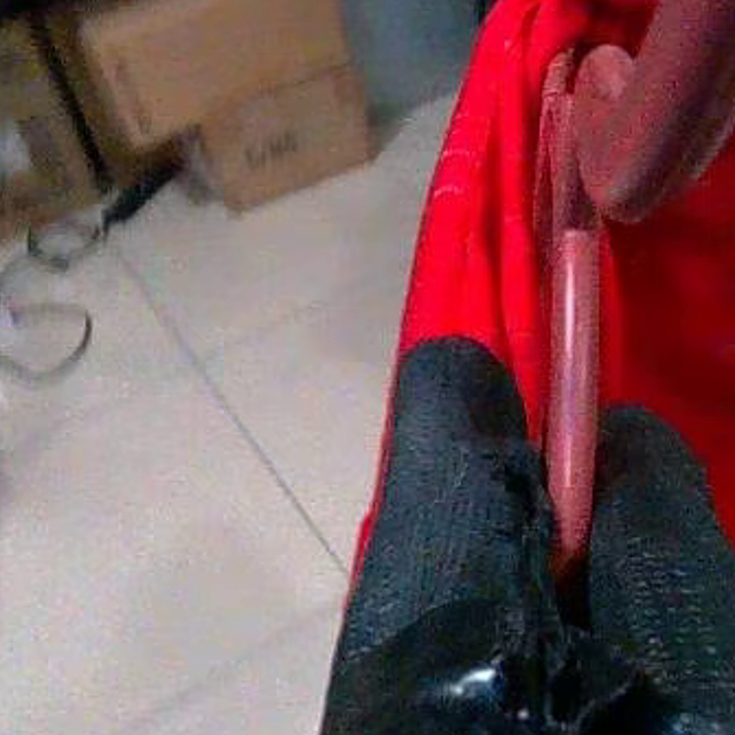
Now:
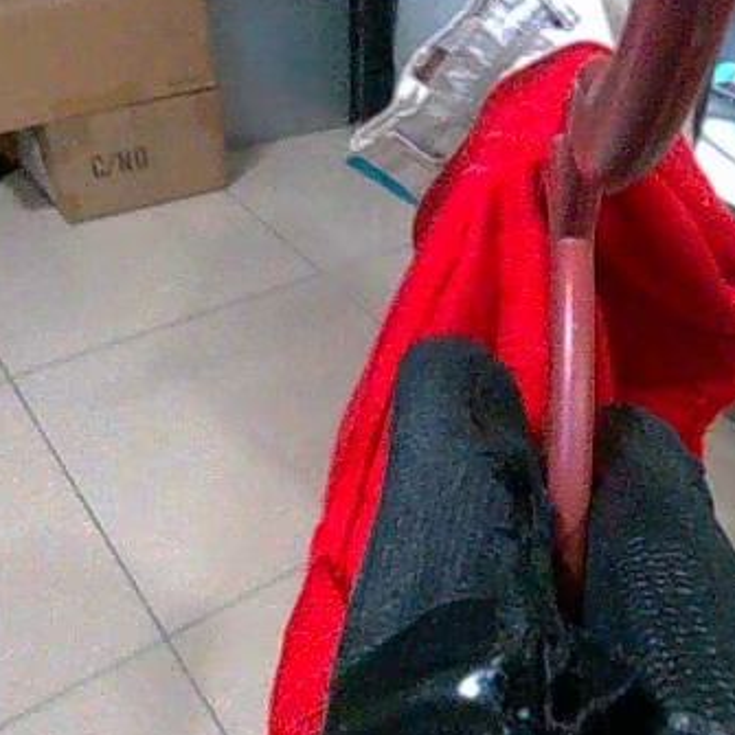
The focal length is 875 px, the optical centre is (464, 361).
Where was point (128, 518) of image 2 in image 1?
[309, 483]
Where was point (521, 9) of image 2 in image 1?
out of view
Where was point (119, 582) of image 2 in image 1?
[307, 543]
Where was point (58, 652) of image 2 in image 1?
[258, 610]
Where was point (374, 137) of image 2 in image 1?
hidden
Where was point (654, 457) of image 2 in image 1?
on the gripper
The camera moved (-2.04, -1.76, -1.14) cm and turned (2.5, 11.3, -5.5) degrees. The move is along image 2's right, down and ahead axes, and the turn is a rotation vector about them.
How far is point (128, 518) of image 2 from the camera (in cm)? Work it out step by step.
Same point in image 1: (309, 483)
Lens distortion: small
With the camera's turn undone = (309, 483) rotated by (-2.5, -11.3, 5.5) degrees = (107, 505)
Shift in x = 107 - 128 = -21 px
Pixels from centre = 107 - 464 = -357 px
Depth = (focal length * move right - pixels from centre * move ahead) / shift = (875 * (-2.04) - (-357) * (-1.14)) / (-21) = (-1785 - 406.98) / (-21) = -2191.98 / (-21) = 104.4 cm
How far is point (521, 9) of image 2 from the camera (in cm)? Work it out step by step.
Same point in image 1: out of view, so can't triangulate
Estimated depth ≈ 55.6 cm
